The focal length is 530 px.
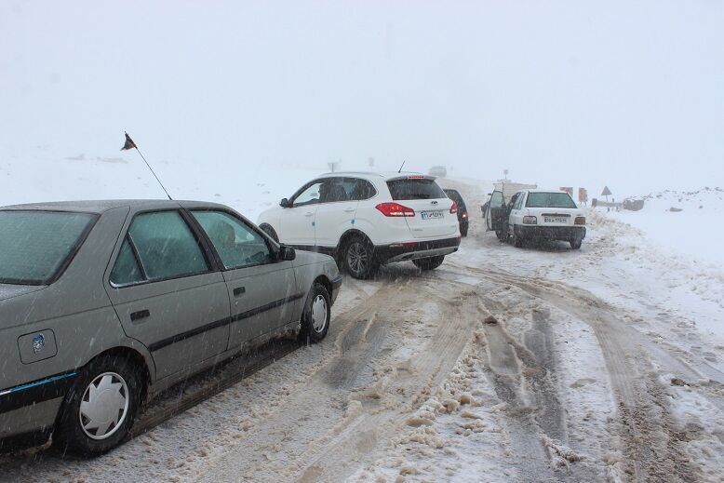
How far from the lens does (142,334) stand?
10.7 feet

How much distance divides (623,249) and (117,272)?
1149 cm

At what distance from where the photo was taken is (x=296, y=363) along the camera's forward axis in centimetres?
481

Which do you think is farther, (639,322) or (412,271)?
(412,271)

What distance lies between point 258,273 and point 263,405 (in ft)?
3.70

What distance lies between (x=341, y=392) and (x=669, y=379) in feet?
9.08

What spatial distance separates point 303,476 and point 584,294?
19.7 ft

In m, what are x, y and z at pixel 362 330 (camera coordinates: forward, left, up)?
(5.84, -0.01, -0.99)

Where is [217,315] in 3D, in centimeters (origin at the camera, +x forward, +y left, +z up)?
(390, 108, -55)

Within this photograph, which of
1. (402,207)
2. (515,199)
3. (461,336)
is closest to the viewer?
(461,336)

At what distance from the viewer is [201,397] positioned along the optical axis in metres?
4.03

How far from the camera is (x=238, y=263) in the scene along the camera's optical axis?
4.36 m

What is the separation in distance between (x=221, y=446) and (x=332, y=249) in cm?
573

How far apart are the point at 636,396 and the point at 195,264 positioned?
3.52 m

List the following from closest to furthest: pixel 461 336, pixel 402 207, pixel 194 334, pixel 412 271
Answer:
1. pixel 194 334
2. pixel 461 336
3. pixel 402 207
4. pixel 412 271

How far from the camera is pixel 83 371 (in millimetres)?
2891

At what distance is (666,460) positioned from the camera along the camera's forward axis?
3.17 m

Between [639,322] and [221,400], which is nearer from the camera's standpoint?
[221,400]

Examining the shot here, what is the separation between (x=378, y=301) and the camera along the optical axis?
23.8 feet

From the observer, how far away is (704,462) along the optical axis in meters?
3.15

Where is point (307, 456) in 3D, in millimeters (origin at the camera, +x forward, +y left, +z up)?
(3215, 333, -1316)

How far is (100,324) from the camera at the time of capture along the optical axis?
2994 millimetres

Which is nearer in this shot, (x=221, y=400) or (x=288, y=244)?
(x=221, y=400)
